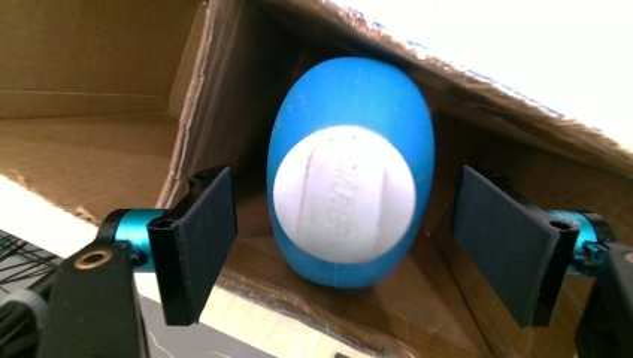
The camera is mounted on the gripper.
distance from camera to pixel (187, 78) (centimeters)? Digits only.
27.0
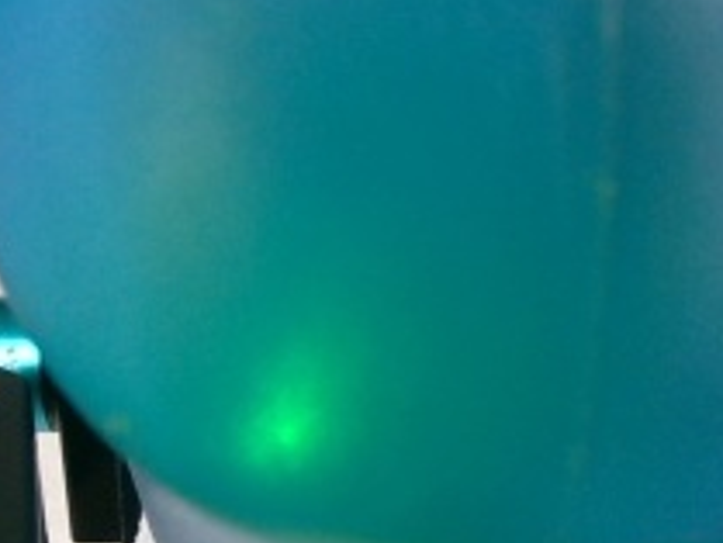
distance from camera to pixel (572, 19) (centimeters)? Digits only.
4.4
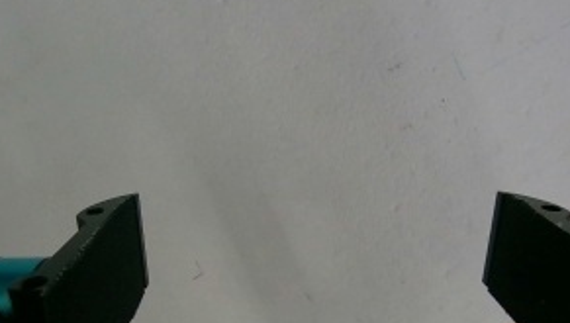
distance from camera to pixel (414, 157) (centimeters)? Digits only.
20.7
